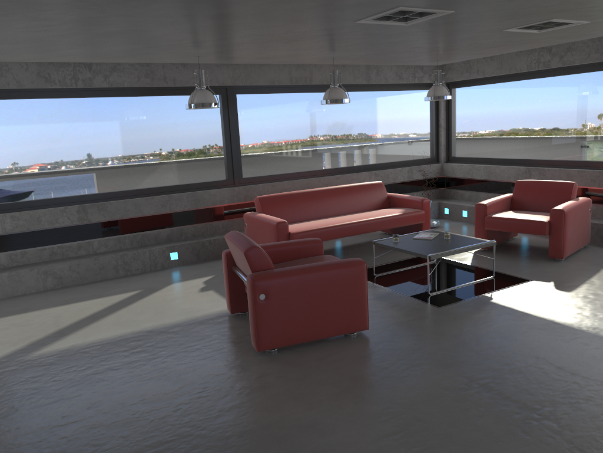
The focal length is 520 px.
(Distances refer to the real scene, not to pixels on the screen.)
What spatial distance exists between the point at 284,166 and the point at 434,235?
3.03 m

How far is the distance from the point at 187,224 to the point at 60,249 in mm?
1713

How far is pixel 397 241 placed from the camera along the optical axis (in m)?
6.15

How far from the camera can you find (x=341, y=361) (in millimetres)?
4097

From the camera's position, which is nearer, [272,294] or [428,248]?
[272,294]

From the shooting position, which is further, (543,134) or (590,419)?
(543,134)

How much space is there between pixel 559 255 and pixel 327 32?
13.1 ft

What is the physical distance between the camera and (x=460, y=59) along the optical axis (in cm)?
767

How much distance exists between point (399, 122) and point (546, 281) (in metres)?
4.62

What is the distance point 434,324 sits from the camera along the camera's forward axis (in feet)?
15.5

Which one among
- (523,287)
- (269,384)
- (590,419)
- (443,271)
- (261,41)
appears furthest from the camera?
(443,271)

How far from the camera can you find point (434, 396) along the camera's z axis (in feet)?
11.5

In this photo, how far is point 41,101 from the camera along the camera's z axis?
660 cm

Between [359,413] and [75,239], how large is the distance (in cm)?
497

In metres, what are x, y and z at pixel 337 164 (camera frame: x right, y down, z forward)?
(0.61, -1.07, 8.96)

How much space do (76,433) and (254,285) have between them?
5.20ft

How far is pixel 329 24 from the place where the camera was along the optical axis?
436 cm

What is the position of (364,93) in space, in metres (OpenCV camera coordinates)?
(1.10, -2.30, 9.05)

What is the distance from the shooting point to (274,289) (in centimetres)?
419

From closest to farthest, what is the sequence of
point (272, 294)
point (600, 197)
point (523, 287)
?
1. point (272, 294)
2. point (523, 287)
3. point (600, 197)

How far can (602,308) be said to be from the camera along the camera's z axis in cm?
486

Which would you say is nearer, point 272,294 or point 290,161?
point 272,294

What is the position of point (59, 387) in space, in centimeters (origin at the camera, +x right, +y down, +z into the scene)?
(-182, 121, 393)
